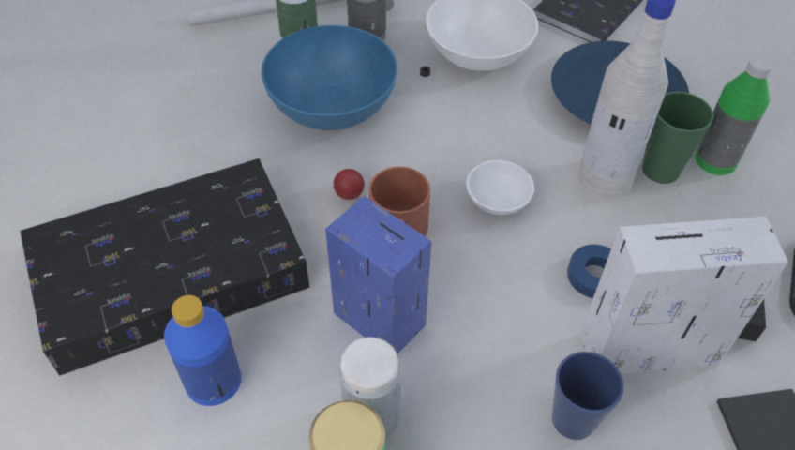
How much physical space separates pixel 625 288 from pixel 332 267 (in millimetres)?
319

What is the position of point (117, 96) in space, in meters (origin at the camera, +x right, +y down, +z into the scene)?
(-0.428, -0.197, 1.223)

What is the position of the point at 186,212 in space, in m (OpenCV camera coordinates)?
(-0.266, -0.016, 1.007)

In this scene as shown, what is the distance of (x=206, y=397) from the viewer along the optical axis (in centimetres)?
89.0

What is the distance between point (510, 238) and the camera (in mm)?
1060

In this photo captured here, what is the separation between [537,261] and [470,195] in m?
0.125

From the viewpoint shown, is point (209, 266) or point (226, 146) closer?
point (209, 266)

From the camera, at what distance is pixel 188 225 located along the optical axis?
994 mm

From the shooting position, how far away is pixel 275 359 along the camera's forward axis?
3.101 ft

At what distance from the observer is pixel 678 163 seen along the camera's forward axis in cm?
108.4

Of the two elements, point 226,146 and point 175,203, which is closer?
point 175,203

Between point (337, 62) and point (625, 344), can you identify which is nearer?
point (625, 344)

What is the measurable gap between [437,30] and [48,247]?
67.0 centimetres

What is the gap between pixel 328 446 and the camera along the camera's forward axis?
0.764m

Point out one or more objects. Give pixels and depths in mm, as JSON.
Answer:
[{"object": "box", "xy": [379, 273], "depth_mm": 829}, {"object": "cup", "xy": [674, 142], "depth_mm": 1048}]

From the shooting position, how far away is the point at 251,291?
3.155 feet

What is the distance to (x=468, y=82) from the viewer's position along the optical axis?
1250mm

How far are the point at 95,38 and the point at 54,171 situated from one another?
0.291 meters
